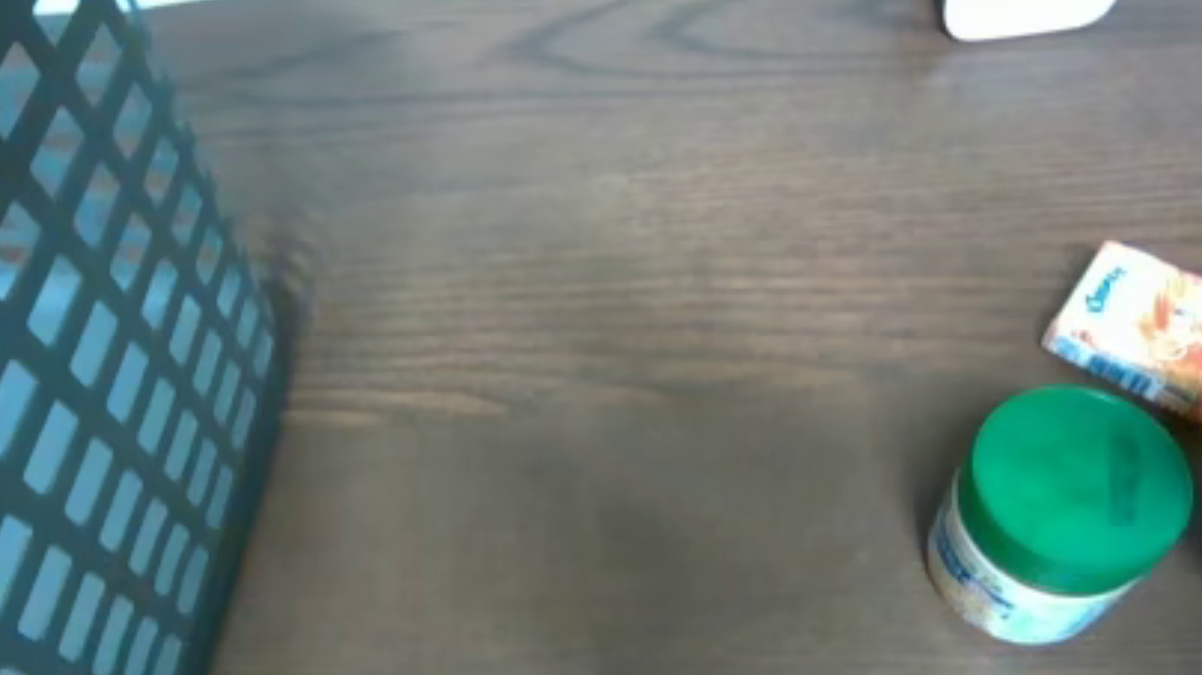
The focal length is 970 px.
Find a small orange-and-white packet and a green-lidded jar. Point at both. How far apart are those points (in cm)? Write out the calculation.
Small orange-and-white packet: pixel (1158, 331), depth: about 38.9 cm
Green-lidded jar: pixel (1063, 512), depth: about 30.5 cm
Gap across the image: about 10.6 cm
Depth gap = 38.9 - 30.5 = 8.4 cm
Total distance = sqrt(gap across the image^2 + depth gap^2) = sqrt(10.6^2 + 8.4^2) = 13.5 cm
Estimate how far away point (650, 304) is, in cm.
46.9
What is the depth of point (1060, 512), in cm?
30.5
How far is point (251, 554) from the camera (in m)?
0.44
